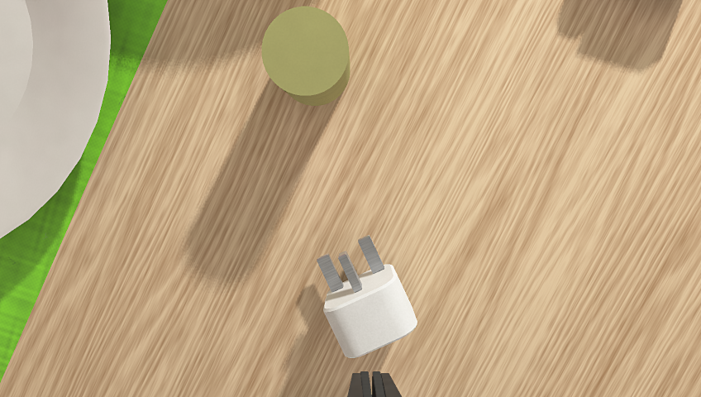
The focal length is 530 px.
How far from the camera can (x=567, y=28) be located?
0.26 metres

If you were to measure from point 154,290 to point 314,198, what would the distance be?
0.312ft

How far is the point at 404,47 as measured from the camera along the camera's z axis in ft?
0.84

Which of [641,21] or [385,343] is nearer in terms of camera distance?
[385,343]

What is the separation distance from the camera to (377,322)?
0.23 metres

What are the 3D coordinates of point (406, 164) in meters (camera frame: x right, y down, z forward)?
(0.028, -0.017, 0.263)

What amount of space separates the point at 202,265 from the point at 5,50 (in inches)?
5.58

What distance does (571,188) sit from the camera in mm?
263

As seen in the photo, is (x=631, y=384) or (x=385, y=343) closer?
(x=385, y=343)

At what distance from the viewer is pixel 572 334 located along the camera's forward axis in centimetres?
27.0

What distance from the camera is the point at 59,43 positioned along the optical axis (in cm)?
24.9

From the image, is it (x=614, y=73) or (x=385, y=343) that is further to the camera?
(x=614, y=73)

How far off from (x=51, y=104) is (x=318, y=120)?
12.7 centimetres

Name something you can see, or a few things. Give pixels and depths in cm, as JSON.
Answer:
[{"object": "charger", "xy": [366, 303], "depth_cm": 22.7}, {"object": "cylinder", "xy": [307, 55], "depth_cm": 21.1}]

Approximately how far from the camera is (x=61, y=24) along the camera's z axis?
0.25 metres

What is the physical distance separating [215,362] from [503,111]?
0.638ft

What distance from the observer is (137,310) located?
0.27 m

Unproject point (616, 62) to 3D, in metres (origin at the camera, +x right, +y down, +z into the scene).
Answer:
(0.130, -0.066, 0.257)
